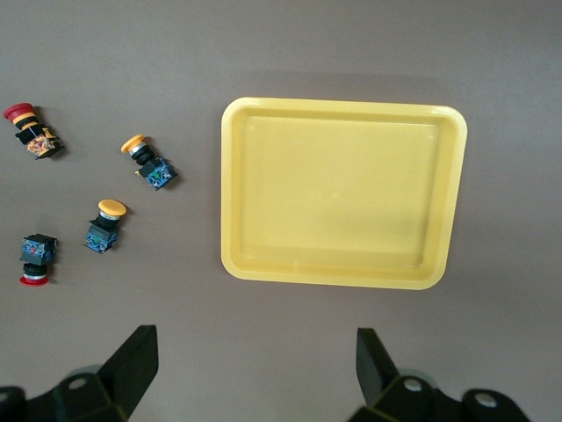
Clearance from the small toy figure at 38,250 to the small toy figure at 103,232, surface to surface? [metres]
0.06
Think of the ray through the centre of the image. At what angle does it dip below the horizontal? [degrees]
77
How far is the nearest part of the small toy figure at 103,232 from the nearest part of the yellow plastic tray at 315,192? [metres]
0.15
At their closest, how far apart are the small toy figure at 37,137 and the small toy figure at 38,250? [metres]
0.12
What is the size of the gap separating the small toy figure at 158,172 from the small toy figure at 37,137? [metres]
0.10
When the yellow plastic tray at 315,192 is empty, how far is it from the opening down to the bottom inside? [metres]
0.03
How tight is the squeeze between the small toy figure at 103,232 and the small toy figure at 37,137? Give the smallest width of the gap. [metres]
0.09
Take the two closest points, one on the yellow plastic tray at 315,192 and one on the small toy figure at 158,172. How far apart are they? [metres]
0.07
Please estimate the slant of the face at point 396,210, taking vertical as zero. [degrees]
90
